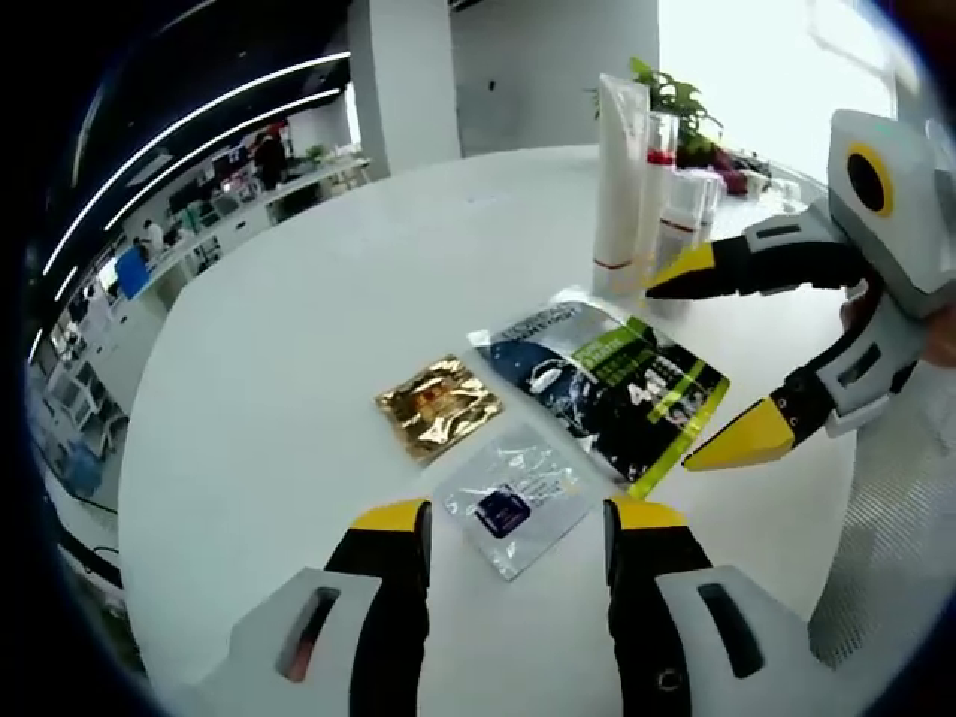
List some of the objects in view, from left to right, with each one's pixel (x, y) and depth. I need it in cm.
1. gold foil packet: [444, 404], 19.4 cm
2. white squeeze tube: [607, 162], 18.1 cm
3. black green snack packet: [635, 399], 18.4 cm
4. white squeeze tube: [662, 126], 18.2 cm
5. small white bottle: [680, 224], 18.5 cm

